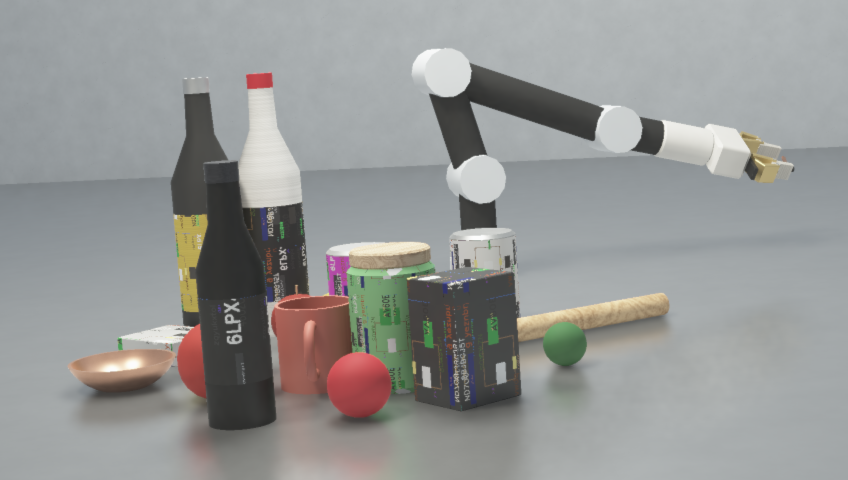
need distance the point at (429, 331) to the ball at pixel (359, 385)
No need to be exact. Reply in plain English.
Around 9cm, point to point.
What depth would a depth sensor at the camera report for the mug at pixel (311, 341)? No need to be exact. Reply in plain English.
Looks like 134cm.
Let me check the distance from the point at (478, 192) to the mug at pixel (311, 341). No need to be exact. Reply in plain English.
Best guess: 66cm.
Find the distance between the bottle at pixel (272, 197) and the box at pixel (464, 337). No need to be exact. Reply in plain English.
The distance is about 46cm.
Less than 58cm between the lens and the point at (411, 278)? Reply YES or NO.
NO
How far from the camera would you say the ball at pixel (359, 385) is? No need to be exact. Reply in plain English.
Around 125cm.
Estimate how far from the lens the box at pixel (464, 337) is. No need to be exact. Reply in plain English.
I'd say 127cm.
